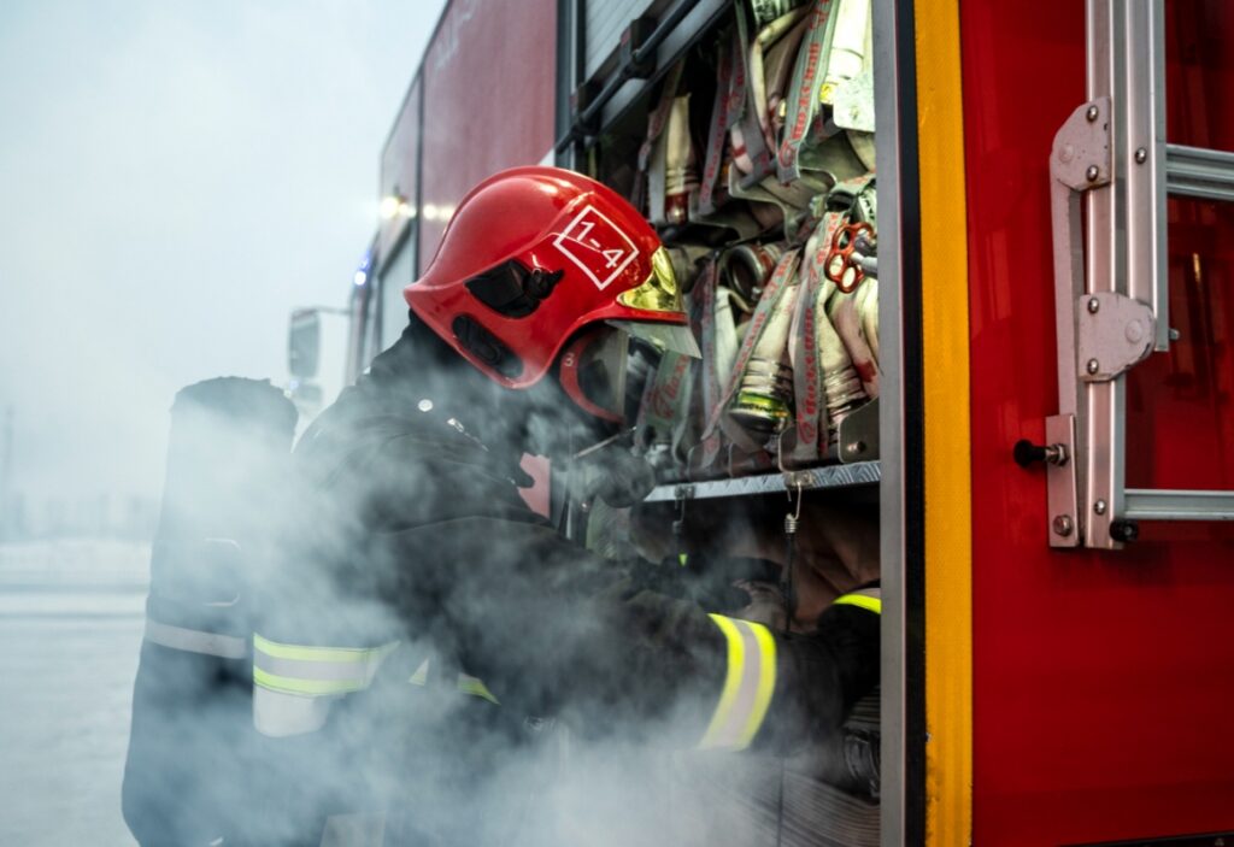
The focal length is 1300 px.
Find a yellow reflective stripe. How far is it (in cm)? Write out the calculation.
Pixel: (741, 684)
Opposite edges: (730, 748), (753, 623)
Apparent span = √((753 − 730)² + (748 − 623)²) = 127 px
True span ≈ 12.1 cm
Distance = focal length × true span / apparent span = 1300 × 12.1 / 127 = 123.9 cm
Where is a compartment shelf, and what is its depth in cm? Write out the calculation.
Pixel: (770, 483)
Opposite edges: (647, 495), (881, 471)
Apparent span = √((881 − 647)² + (495 − 471)²) = 235 px
True span ≈ 29.7 cm
Distance = focal length × true span / apparent span = 1300 × 29.7 / 235 = 164.3 cm
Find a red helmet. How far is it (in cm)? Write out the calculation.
Pixel: (547, 276)
Opposite edges: (404, 292), (670, 271)
Apparent span = √((670 − 404)² + (292 − 271)²) = 267 px
True span ≈ 32.4 cm
Distance = focal length × true span / apparent span = 1300 × 32.4 / 267 = 157.8 cm
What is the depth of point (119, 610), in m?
1.993
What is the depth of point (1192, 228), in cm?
117.5
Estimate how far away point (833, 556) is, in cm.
170.2
